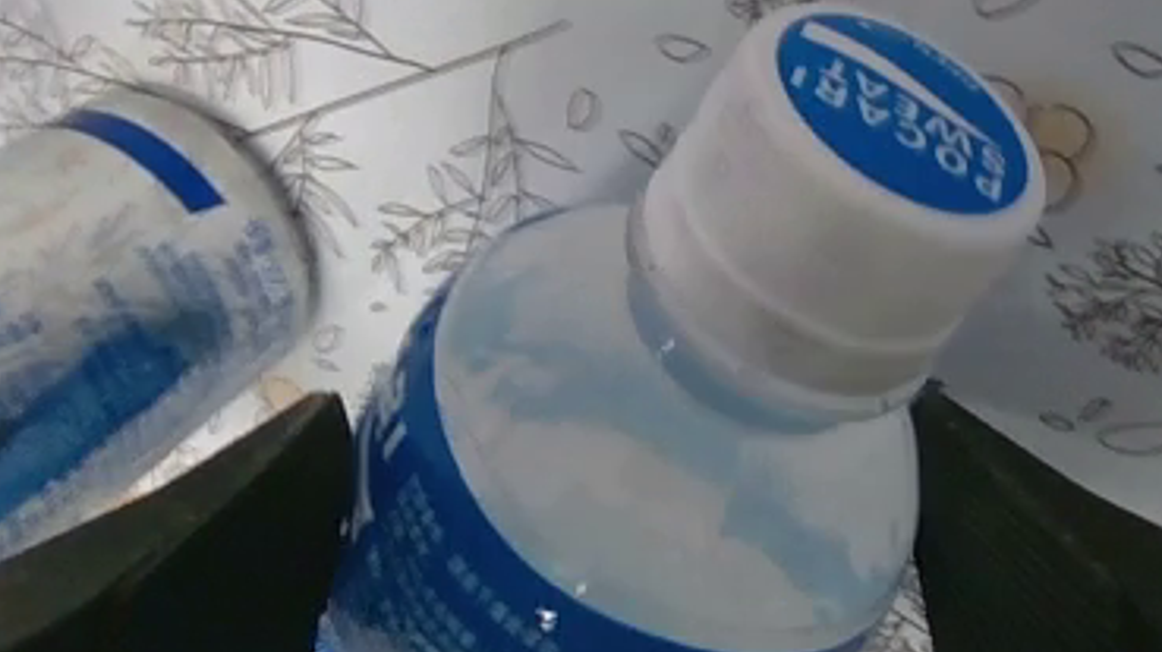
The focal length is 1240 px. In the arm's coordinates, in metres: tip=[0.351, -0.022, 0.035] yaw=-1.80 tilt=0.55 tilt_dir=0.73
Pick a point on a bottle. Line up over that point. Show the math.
Bottle: at (631, 527)
Spot straight below the gripper: (625, 418)
Offset right in the image ≈ 0.017 m
Offset up in the image ≈ 0.017 m, after correcting for the viewing angle (in raw pixels, the point is below the landing spot)
Image right, in the arm's axes = (cos(yaw), sin(yaw)) = (cos(-1.80), sin(-1.80)) = (-0.227, -0.974)
Image up, in the arm's axes = (-sin(yaw), cos(yaw)) = (0.974, -0.227)
Move = offset right × image right + offset up × image up = 0.017 × (-0.227, -0.974) + 0.017 × (0.974, -0.227) = (0.013, -0.020) m
Goal = tip + move = (0.351, -0.022) + (0.013, -0.020) = (0.364, -0.042) m
Length of the move = √(0.013² + (-0.020)²) = 0.024 m
Lined up before the move (within 0.02 m)? 0.024 ≥ 0.02, so no
